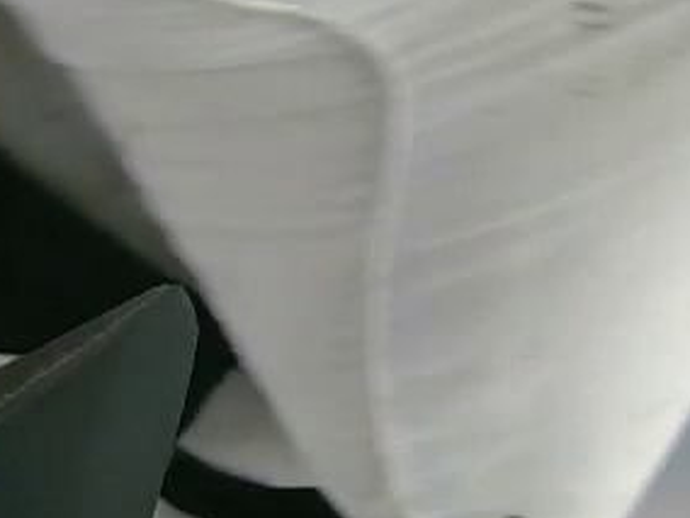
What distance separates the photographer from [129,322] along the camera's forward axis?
13.0cm

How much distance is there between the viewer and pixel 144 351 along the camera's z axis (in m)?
0.13

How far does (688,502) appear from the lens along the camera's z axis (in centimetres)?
72.9

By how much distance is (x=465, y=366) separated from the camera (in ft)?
0.62

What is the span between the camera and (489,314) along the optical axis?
182mm

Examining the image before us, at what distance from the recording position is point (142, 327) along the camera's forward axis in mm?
133

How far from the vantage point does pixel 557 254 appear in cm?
17.3

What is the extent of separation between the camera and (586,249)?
172mm
